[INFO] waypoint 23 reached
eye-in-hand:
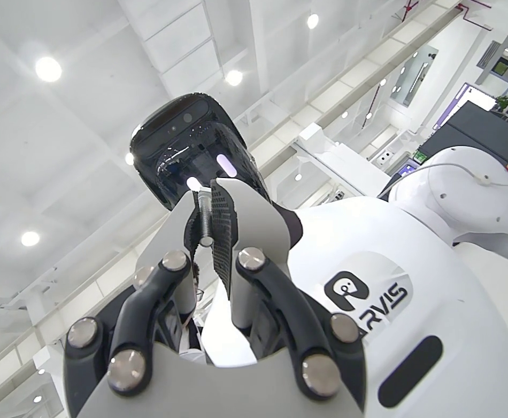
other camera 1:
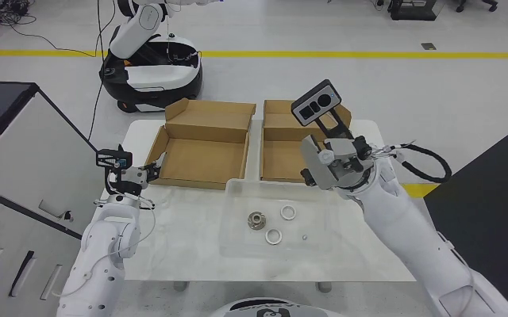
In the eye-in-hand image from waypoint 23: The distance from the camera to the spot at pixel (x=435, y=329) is 0.21m.
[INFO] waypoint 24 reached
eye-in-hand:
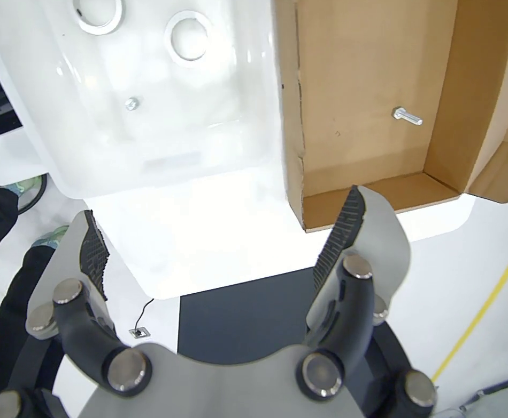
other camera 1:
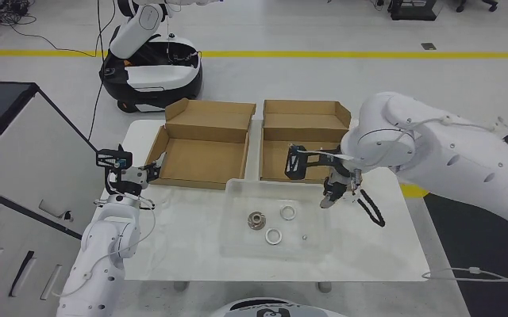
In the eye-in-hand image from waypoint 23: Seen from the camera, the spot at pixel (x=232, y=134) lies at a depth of 0.35m.
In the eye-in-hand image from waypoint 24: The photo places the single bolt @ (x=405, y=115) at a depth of 0.31m.
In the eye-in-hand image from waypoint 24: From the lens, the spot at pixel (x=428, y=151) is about 0.37m away.
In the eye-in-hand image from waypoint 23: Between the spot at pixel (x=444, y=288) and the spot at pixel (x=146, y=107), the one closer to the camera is the spot at pixel (x=444, y=288).
